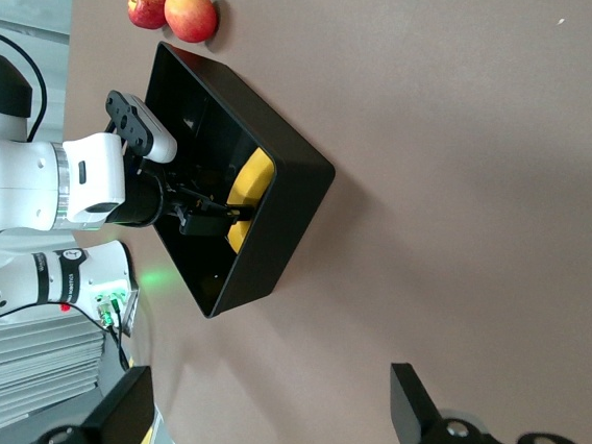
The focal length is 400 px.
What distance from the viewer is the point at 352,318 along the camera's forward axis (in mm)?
471

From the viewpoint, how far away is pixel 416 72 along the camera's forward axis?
39.4cm

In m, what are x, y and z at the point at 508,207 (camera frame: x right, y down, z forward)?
(0.180, -0.012, 0.339)

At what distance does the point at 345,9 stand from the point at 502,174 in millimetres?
257

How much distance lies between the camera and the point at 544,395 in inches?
12.80

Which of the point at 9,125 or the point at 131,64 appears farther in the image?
the point at 131,64

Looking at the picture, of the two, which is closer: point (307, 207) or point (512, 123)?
point (512, 123)

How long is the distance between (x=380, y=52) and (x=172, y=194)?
0.265 meters

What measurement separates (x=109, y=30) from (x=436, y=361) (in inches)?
39.62

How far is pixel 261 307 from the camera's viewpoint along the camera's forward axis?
597 millimetres

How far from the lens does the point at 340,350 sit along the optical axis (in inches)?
19.19

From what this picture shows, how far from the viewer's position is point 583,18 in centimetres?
29.4

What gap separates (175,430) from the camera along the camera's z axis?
0.845m

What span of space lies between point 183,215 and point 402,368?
0.344 metres

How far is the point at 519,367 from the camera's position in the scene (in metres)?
0.338

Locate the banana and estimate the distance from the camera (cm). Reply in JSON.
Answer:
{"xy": [251, 176], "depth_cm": 52.0}

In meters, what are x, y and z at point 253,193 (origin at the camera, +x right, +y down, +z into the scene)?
(-0.055, -0.037, 0.525)

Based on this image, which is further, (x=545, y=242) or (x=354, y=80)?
(x=354, y=80)

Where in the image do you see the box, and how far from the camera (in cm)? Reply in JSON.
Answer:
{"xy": [296, 202], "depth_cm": 45.9}
